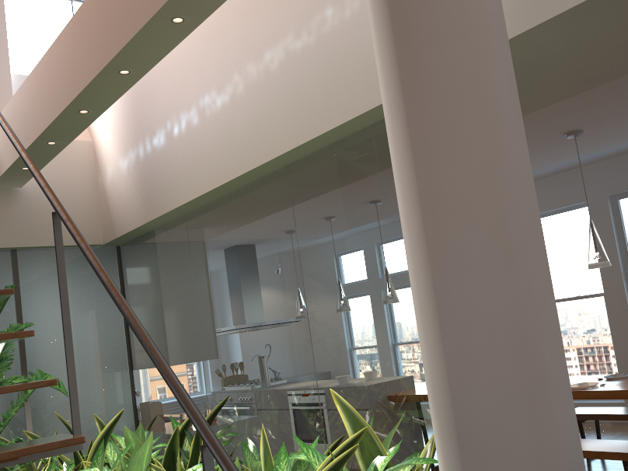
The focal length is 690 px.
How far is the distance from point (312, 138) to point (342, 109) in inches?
9.6

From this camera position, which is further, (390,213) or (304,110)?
(304,110)

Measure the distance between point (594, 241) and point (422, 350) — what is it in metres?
3.60

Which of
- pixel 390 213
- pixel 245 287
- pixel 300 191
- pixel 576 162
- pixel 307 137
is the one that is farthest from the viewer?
pixel 576 162

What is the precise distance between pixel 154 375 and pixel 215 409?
1.34 meters

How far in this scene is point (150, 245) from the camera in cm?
505

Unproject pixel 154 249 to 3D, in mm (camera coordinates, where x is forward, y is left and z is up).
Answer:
(4999, 1144, -104)

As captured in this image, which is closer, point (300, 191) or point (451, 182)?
point (451, 182)

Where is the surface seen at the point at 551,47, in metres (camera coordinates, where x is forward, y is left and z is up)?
(2.47, -0.86, 0.68)

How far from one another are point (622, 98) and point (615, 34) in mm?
1960

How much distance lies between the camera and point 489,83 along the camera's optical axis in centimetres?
155

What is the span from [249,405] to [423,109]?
285 centimetres

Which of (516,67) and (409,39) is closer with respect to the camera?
(409,39)

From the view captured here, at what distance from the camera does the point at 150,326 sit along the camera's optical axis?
16.7 feet

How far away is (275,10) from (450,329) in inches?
94.5

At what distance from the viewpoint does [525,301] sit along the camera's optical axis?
1478 millimetres

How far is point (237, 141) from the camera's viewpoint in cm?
377

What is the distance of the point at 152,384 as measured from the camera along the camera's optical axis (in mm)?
5088

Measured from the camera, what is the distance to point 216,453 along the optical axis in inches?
53.4

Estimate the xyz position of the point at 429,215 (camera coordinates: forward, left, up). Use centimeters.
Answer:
(154, -26, 4)

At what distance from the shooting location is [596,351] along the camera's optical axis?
7276 mm

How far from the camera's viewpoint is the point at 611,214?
704 centimetres

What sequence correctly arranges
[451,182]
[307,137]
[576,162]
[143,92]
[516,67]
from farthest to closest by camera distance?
[576,162] > [143,92] > [307,137] > [516,67] > [451,182]
